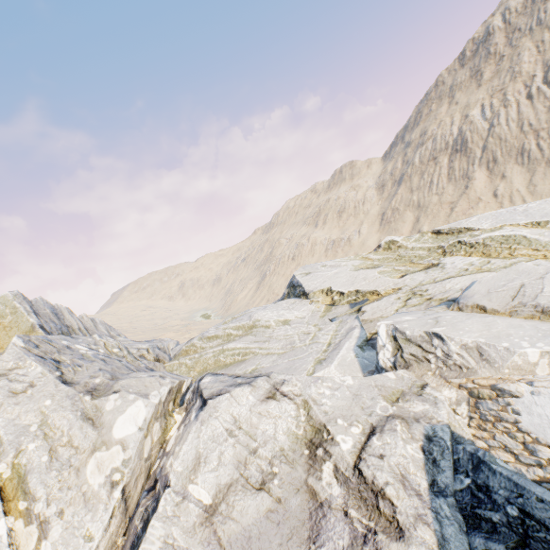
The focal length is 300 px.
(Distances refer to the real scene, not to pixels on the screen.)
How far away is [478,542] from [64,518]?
6247mm

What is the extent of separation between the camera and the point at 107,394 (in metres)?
6.68

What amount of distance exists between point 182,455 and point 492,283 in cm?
955

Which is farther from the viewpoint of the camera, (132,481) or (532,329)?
(532,329)

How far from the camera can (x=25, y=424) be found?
6105mm

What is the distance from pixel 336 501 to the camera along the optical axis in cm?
498

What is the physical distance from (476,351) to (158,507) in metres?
6.85

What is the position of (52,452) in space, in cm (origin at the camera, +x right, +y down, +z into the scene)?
(-418, 334, 568)

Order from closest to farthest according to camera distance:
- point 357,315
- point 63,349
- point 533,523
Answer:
point 533,523, point 63,349, point 357,315

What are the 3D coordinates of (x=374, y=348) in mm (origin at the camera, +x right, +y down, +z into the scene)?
(3484, 2565, 10480)

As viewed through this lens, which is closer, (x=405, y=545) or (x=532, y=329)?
(x=405, y=545)

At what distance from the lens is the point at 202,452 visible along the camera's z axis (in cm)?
564

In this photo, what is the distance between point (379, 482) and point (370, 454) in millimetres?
450

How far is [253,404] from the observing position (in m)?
6.19

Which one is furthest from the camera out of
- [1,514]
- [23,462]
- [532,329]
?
[532,329]

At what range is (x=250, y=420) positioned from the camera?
19.8 ft

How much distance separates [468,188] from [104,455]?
2206 inches

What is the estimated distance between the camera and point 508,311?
8.24 metres

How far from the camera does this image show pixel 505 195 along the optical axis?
40.9 meters

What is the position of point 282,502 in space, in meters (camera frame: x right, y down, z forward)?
(0.13, 3.91, 5.15)

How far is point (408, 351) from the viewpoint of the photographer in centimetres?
720

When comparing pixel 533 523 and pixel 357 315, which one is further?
pixel 357 315

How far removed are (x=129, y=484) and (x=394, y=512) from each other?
15.0ft
